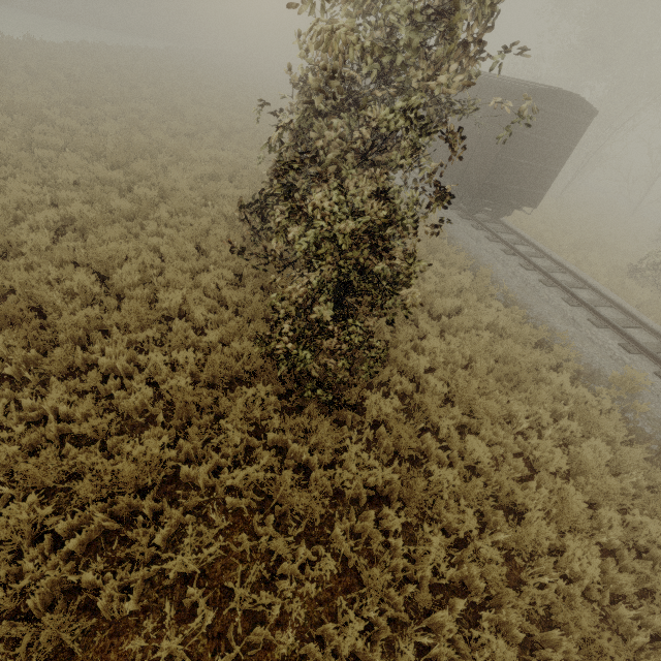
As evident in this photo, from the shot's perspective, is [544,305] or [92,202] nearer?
[92,202]

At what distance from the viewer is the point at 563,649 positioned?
3.87m

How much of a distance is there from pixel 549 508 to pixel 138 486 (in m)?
6.07

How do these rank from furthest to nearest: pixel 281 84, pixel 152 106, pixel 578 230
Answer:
pixel 281 84 > pixel 578 230 > pixel 152 106

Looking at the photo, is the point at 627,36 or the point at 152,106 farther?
the point at 627,36

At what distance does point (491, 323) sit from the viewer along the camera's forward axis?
9422mm

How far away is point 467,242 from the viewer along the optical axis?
42.6 ft

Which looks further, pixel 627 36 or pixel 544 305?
pixel 627 36

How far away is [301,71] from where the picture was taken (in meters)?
6.51

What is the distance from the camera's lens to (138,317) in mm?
6176

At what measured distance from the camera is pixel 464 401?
6699mm

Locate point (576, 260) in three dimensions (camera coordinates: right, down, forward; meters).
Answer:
(10.86, -3.07, 14.57)

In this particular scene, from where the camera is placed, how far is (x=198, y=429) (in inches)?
202

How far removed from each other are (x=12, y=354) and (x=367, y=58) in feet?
21.9

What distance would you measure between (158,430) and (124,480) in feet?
3.10

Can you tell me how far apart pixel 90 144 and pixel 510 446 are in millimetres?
15324

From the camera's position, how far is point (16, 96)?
523 inches

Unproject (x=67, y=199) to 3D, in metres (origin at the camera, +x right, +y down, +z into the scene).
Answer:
(-7.18, -3.57, 9.02)

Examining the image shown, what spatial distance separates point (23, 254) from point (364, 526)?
343 inches

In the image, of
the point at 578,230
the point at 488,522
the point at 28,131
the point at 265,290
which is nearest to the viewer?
the point at 488,522

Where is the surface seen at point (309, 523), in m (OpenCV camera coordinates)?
(-0.29, 2.67, 4.57)

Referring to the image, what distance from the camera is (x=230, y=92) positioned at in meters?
25.7
